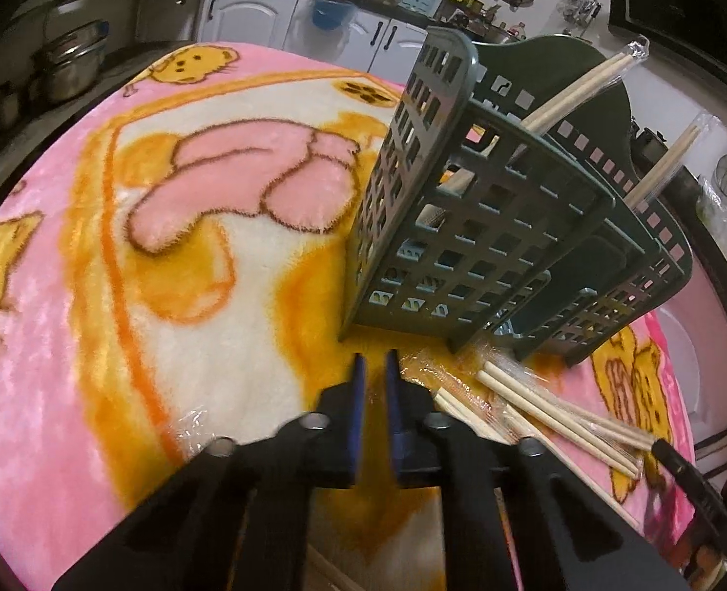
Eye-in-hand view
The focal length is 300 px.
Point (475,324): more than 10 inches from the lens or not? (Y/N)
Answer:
N
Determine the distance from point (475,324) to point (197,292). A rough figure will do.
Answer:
5 inches
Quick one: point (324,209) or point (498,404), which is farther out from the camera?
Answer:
Point (324,209)
